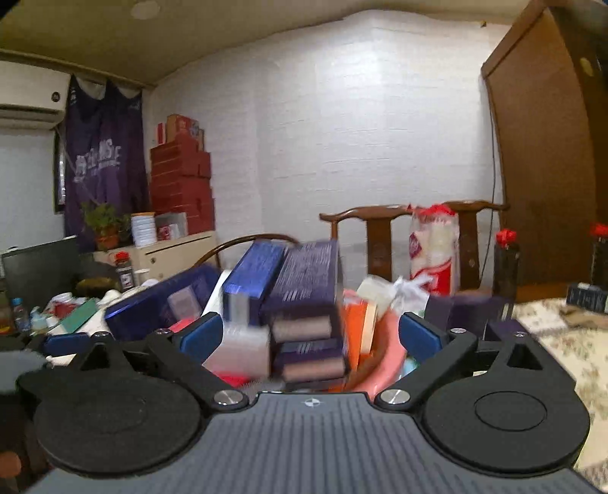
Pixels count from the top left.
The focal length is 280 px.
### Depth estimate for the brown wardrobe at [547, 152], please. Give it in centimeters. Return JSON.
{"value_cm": 82.6}

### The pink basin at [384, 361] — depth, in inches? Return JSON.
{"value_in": 9.8}

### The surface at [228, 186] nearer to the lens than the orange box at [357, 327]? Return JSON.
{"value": false}

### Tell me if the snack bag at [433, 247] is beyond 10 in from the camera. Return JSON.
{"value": true}

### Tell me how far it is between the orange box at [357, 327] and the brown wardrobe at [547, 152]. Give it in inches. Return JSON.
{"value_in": 45.7}

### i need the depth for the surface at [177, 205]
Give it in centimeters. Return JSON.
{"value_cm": 144.3}

